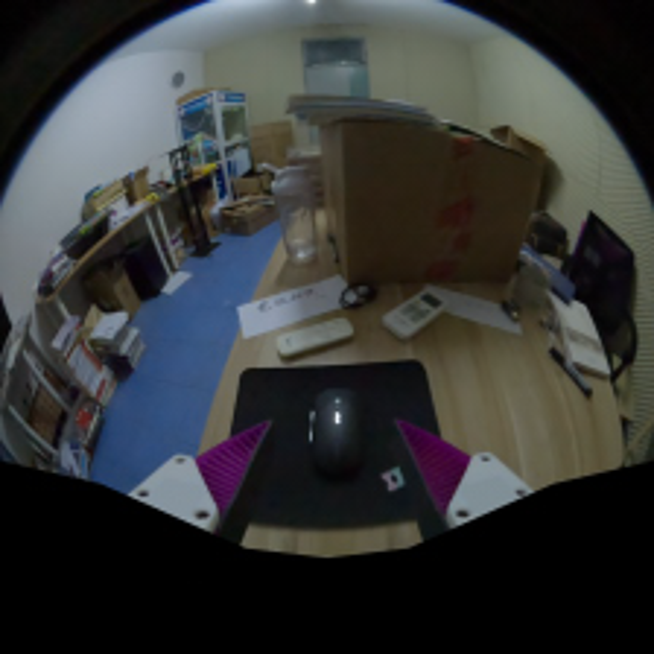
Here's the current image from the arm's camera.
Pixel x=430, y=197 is 183 millimetres above the work surface.
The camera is 293 millimetres above the work surface.
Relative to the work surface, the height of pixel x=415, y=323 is 18 millimetres.
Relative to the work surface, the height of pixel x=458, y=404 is 0 millimetres.
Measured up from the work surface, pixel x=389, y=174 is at 219 millimetres.
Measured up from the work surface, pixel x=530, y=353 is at 0 millimetres.
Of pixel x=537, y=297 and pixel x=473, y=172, pixel x=537, y=297 is lower.
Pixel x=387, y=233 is 114 millimetres above the work surface.
